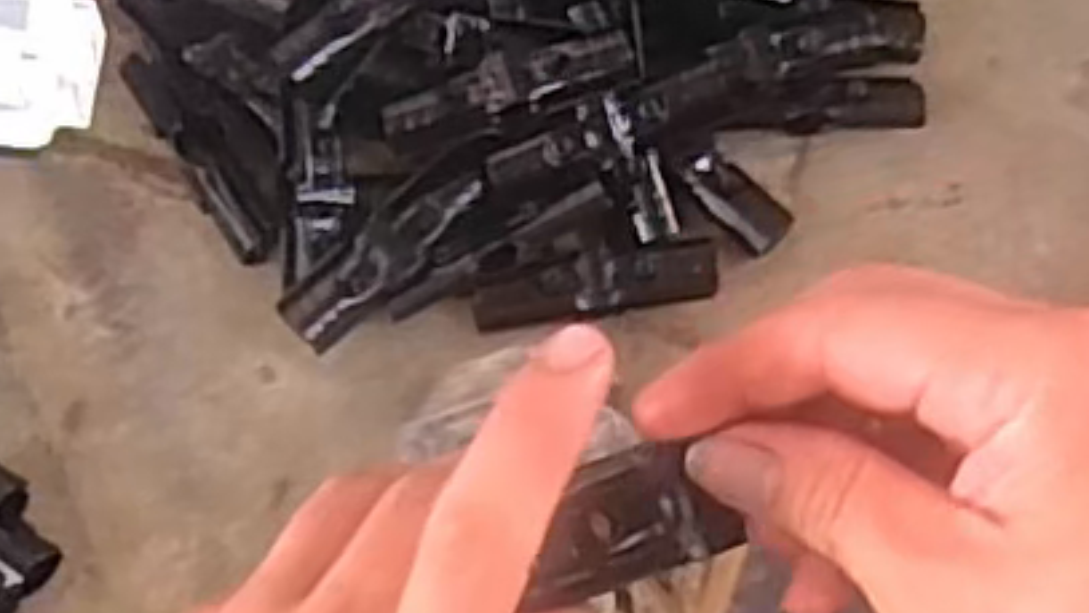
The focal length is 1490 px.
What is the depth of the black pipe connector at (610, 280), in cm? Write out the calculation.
Edge pixels: (469, 307), (719, 264)
Actual size ≈ 13.4 cm
Size in pixels = sqrt((719 - 469)^2 + (307 - 264)^2) = 254 px
Distance = focal length * actual size / size in pixels = 1490 * 13.4 / 254 = 78.6 cm
